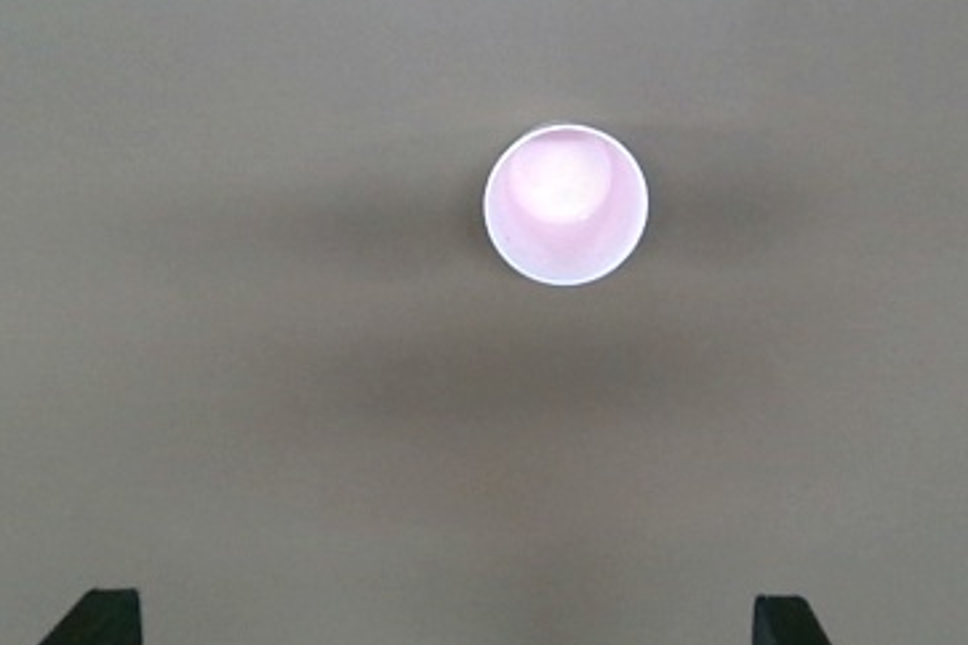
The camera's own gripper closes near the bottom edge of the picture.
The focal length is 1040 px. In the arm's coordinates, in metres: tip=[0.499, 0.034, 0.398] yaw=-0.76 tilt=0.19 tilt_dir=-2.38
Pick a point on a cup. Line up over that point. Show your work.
Cup: pixel (569, 203)
Where the gripper would land: (503, 132)
Gap right in the picture ≈ 0.034 m
Gap up in the picture ≈ -0.039 m
Picture right, in the arm's axes = (cos(yaw), sin(yaw)) = (cos(-0.76), sin(-0.76)) = (0.725, -0.689)
Picture up, in the arm's axes = (-sin(yaw), cos(yaw)) = (0.689, 0.725)
Move = gap right × picture right + gap up × picture up = 0.034 × (0.725, -0.689) + (-0.039) × (0.689, 0.725) = (-0.002, -0.052) m
Goal = tip + move = (0.499, 0.034) + (-0.002, -0.052) = (0.497, -0.018) m
Length of the move = √((-0.002)² + (-0.052)²) = 0.052 m
Lined up already (within 0.02 m)? 0.052 ≥ 0.02, so no
